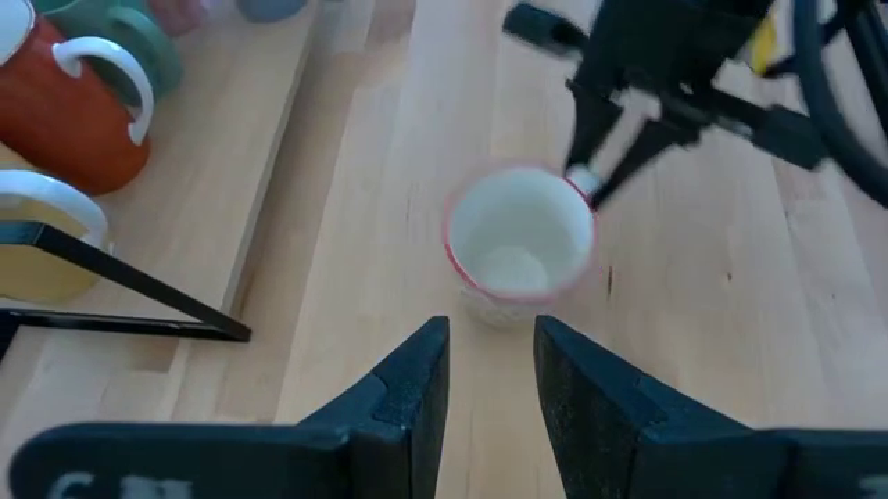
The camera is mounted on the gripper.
Input: Which side, left or right, should the arm veer to avoid clipping the green mug near (115, 20)?
Output: right
Input: Mirror this picture across its vertical midline: is the green mug near (115, 20) now left or right of centre?
Output: right
